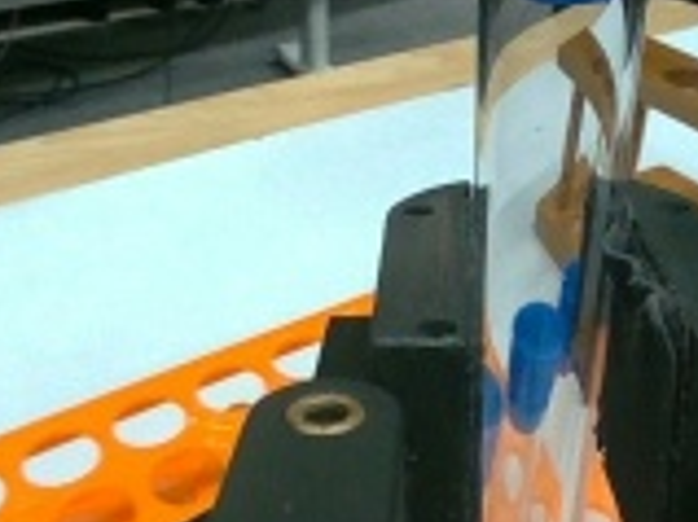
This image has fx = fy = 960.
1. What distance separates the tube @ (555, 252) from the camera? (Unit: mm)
~77 mm
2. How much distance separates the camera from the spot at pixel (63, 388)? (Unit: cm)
~33.1 cm
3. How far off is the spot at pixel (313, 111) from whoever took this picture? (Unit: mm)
~548 mm
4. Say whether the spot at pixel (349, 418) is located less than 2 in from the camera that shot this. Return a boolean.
false
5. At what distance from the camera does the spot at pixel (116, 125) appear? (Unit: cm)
~53.6 cm
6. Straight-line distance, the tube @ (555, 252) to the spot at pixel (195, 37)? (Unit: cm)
~223.3 cm
